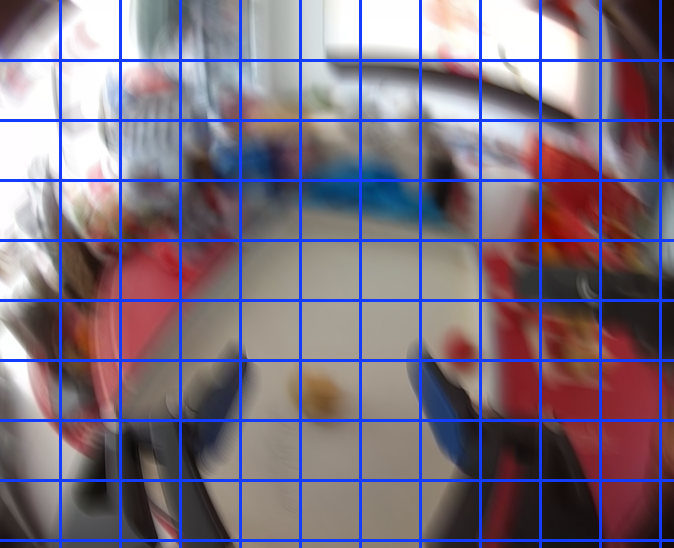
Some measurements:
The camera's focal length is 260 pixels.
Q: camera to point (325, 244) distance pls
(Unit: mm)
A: 271
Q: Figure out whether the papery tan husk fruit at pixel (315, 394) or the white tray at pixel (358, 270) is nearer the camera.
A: papery tan husk fruit
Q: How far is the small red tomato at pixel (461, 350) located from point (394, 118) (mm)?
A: 279
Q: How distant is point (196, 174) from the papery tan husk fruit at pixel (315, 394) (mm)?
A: 352
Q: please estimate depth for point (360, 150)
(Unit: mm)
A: 288
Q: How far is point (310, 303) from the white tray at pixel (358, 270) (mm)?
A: 60
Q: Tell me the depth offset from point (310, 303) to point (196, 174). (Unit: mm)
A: 110
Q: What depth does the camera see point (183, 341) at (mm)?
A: 169
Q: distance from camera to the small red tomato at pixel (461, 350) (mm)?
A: 151
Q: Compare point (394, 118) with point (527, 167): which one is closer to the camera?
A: point (394, 118)
